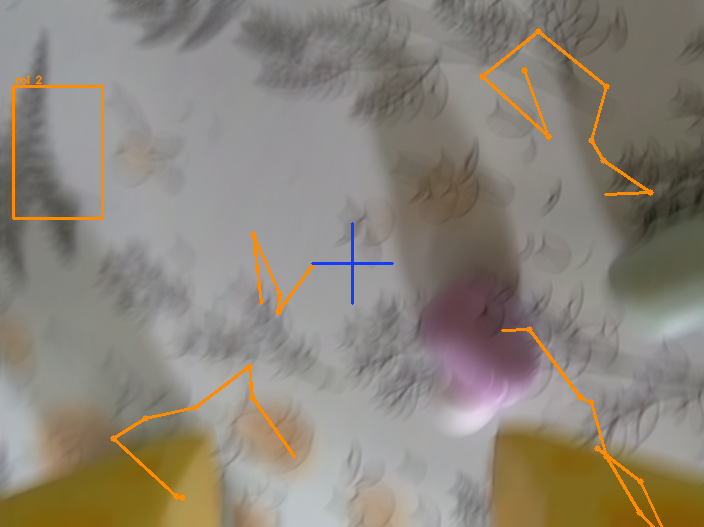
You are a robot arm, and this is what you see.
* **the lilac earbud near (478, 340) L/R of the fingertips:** right
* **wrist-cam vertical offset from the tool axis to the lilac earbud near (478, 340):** 0.2 in up
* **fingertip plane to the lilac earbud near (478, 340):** 0.8 in
